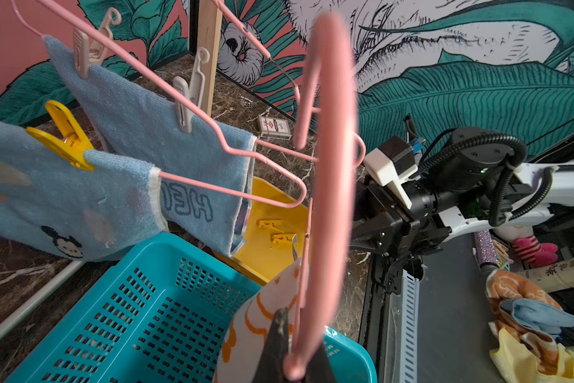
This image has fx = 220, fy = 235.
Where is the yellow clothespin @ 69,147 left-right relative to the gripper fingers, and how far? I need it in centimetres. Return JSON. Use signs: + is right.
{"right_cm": -15.4}
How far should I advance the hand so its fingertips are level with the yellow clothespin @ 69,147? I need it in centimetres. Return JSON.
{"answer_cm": 8.9}
